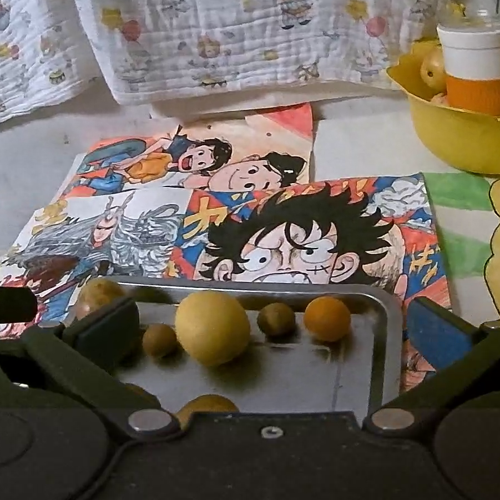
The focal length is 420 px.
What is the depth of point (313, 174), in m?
0.483
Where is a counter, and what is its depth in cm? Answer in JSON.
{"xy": [355, 146], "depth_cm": 50.8}
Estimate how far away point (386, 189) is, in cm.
42.9
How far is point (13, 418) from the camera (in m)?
0.048
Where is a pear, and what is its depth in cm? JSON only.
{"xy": [213, 331], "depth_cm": 28.6}
